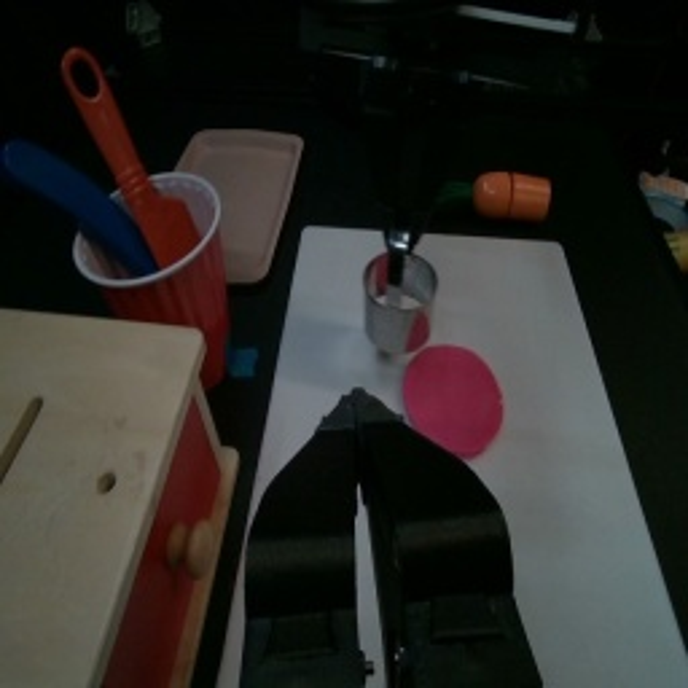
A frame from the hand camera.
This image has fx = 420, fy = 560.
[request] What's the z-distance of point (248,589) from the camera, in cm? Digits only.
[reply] 7.0
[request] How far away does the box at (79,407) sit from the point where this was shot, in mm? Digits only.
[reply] 213
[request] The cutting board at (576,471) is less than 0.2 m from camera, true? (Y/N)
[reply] N.
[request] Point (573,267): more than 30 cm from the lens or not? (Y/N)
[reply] Y.
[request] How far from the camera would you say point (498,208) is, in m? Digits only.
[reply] 0.440
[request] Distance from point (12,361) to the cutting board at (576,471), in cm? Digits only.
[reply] 36.7
